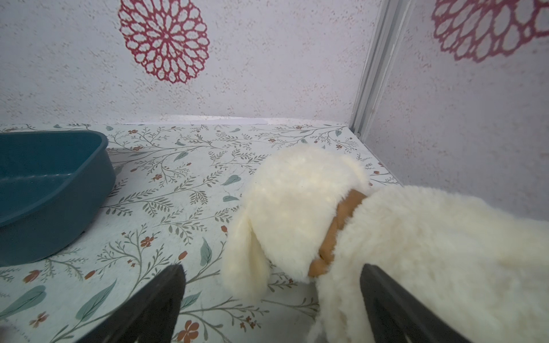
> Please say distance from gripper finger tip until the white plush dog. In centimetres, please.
about 10.1 centimeters
